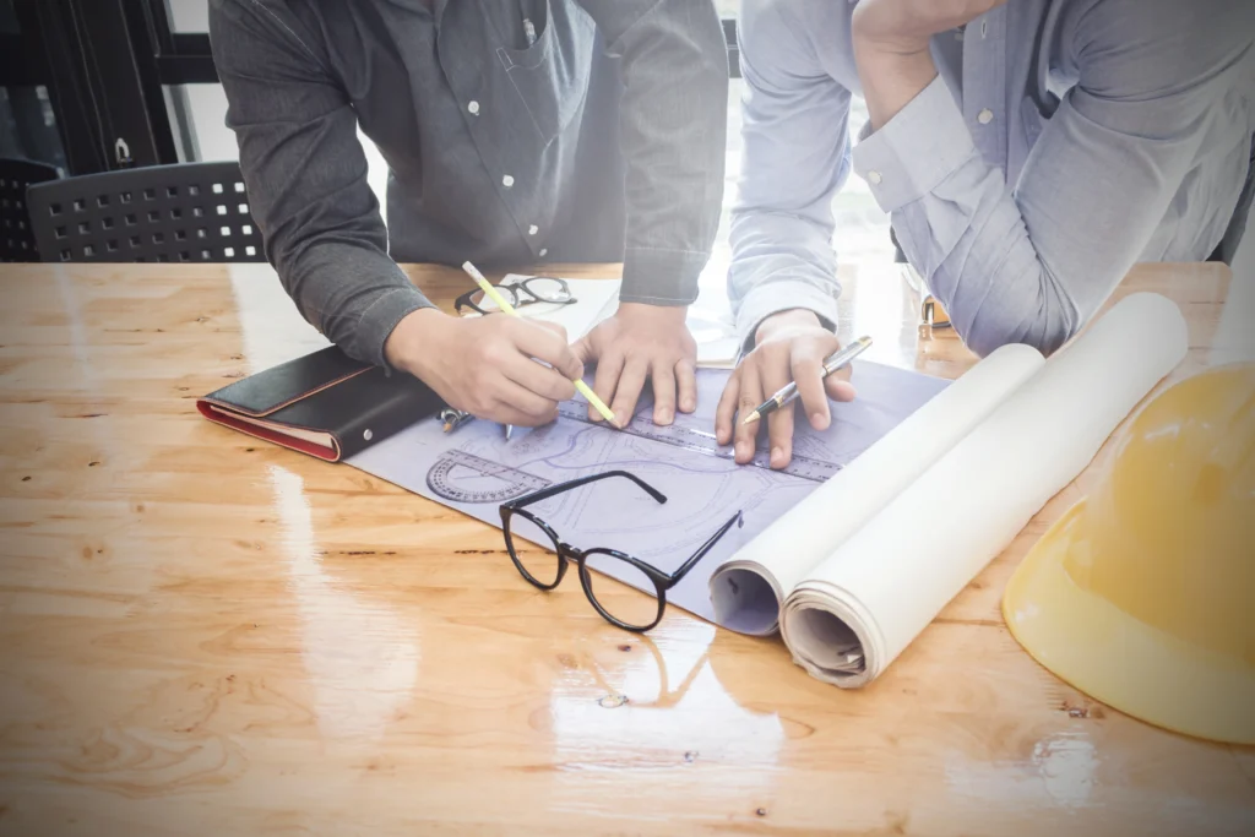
### Quick one: depth of pixel (829,436)? Roughly is fine. Don't use digits.
Thirty-four inches.

### Quick one: depth of the black leather notebook? Roughly is fine. Don't use digits.
Thirty-five inches.

### Quick one: depth of the rolled blueprint at (977,498)? Roughly is fine. Don't use digits.
Twenty-six inches.

